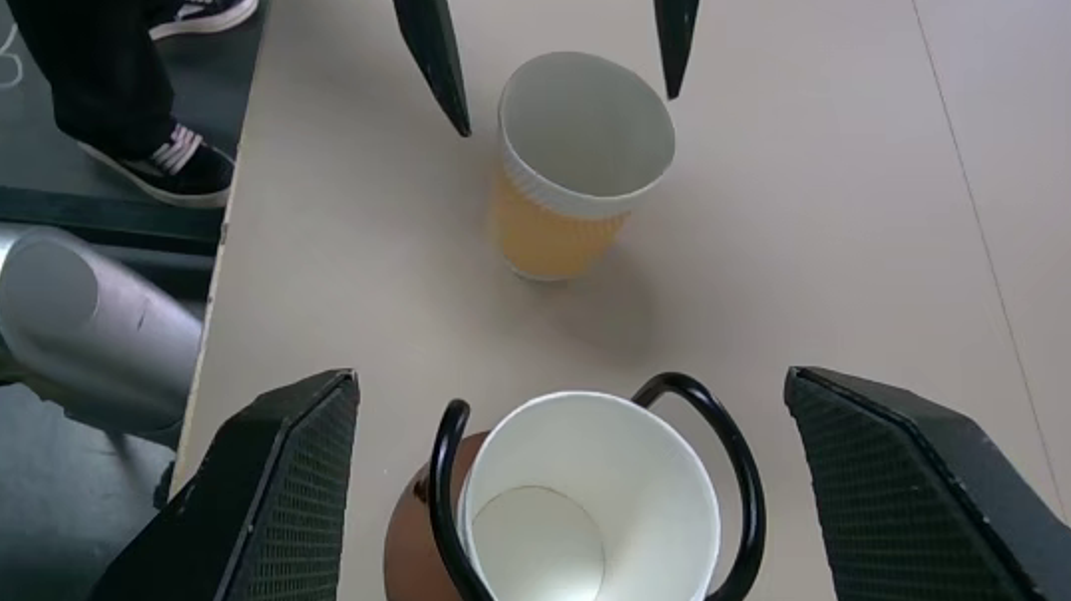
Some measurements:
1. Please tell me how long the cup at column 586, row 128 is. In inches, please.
3.7
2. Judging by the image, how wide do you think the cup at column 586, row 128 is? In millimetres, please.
62
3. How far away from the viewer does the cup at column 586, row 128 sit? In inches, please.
12.9
